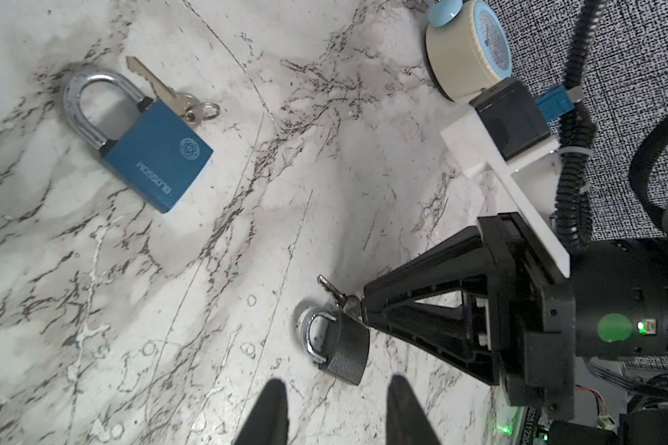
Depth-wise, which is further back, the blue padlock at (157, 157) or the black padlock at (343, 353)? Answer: The black padlock.
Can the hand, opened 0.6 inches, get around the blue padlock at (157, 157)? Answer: No.
